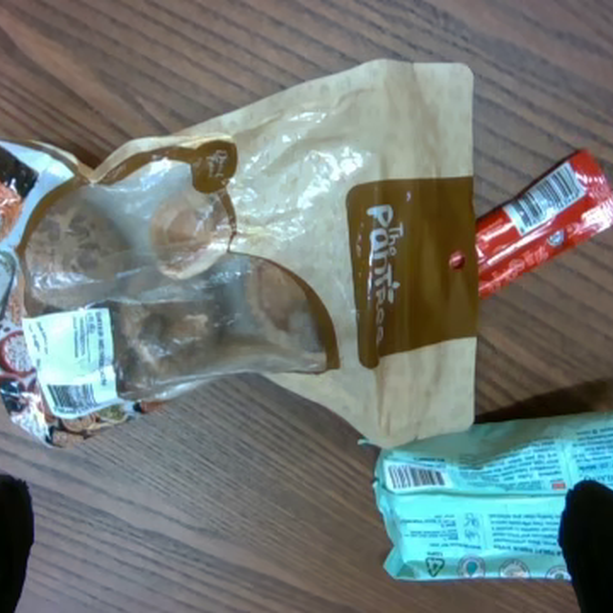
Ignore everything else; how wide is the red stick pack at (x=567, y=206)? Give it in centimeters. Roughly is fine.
3 cm
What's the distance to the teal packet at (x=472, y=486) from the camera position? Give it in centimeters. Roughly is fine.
24 cm
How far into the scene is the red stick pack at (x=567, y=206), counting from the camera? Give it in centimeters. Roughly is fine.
23 cm
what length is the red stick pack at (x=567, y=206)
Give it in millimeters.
62 mm
